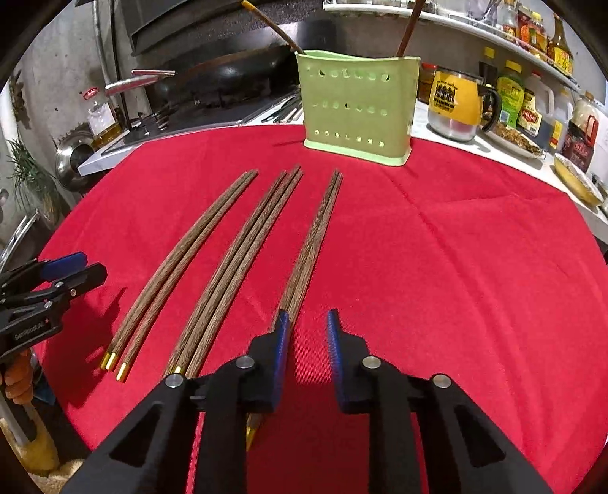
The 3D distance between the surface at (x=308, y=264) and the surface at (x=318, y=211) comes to 61 mm.
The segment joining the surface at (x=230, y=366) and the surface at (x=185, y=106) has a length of 998 mm.
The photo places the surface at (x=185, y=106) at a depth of 687 mm.
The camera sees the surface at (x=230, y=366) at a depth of 74 mm.
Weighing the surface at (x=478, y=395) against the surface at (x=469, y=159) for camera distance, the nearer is the surface at (x=478, y=395).
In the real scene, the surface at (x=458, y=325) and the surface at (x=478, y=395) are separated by 50 mm, point to point.
